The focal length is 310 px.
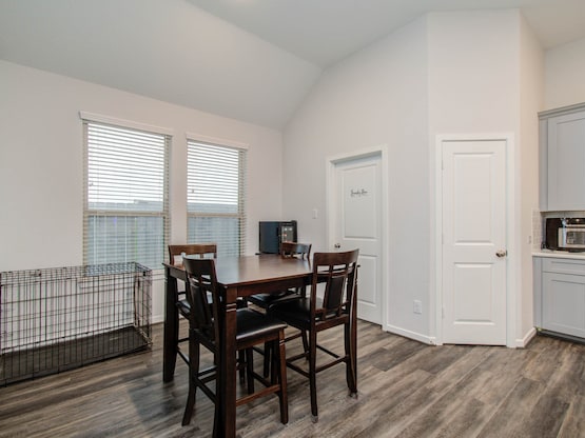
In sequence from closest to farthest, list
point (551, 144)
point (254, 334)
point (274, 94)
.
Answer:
1. point (254, 334)
2. point (551, 144)
3. point (274, 94)

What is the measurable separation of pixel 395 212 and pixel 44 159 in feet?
12.2

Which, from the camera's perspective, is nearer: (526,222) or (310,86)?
(526,222)

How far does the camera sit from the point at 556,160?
11.0ft

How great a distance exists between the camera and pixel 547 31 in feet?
10.7

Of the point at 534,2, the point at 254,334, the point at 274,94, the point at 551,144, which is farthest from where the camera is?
the point at 274,94

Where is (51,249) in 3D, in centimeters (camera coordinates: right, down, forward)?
(-246, 31, 322)

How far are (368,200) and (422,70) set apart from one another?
5.01ft

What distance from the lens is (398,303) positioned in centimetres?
334

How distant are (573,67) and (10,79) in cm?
601

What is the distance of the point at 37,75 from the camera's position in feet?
10.4

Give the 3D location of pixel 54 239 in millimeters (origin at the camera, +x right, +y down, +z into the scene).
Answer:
(-2443, 211, 3236)

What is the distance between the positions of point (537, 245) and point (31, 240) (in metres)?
5.36

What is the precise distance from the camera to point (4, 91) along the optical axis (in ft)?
9.87

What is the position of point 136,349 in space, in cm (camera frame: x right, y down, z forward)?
(-150, 125, 300)

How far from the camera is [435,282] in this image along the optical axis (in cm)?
306

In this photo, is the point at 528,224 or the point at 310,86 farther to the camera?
the point at 310,86

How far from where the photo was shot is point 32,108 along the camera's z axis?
3.15m

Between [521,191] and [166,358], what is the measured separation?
357cm

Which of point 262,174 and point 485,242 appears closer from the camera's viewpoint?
point 485,242

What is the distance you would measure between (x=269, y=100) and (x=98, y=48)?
2.13 m

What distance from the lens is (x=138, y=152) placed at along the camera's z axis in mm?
3812

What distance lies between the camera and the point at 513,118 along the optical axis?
116 inches
